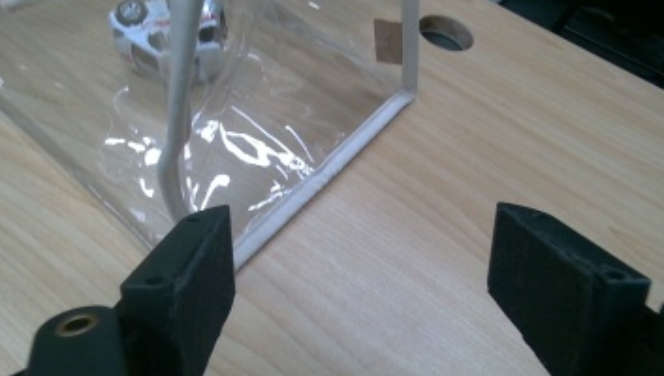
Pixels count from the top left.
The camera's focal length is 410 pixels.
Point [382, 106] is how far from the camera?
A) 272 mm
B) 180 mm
A
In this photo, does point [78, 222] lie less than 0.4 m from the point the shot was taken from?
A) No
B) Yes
B
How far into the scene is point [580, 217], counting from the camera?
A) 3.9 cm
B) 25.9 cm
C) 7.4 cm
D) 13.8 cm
B
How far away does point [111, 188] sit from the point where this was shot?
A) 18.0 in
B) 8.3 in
B
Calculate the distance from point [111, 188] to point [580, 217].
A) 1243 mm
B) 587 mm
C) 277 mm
C
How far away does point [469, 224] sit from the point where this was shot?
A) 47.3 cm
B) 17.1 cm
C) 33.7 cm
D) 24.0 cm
D
